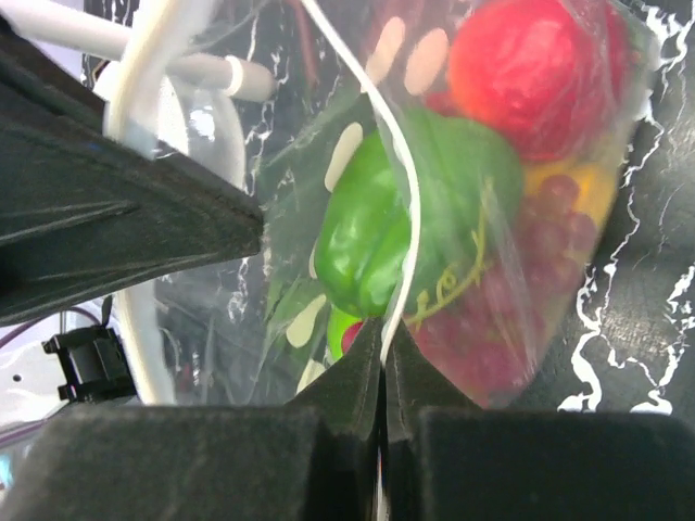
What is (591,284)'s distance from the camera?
29.2cm

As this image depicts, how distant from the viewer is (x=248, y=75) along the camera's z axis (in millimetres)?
421

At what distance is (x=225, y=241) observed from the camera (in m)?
0.142

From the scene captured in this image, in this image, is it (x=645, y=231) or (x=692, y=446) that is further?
(x=645, y=231)

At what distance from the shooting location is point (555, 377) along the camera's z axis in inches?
12.28

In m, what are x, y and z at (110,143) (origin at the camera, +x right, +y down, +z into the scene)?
(-0.059, -0.029, 0.124)

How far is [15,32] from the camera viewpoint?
12.9cm

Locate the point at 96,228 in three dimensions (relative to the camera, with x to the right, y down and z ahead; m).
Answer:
(-0.068, -0.009, 0.133)

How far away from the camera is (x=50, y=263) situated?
13.8 cm

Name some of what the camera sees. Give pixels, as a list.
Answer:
- red fruit (536, 76)
- green pepper (363, 228)

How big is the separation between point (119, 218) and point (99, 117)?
26mm

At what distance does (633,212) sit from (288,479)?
30.3cm

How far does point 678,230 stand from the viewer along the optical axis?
0.259 metres

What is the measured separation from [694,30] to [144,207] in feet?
0.970

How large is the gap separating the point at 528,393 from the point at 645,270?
117 millimetres

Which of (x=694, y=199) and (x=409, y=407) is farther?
(x=694, y=199)

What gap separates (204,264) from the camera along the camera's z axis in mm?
146

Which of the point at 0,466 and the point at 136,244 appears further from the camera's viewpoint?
the point at 0,466
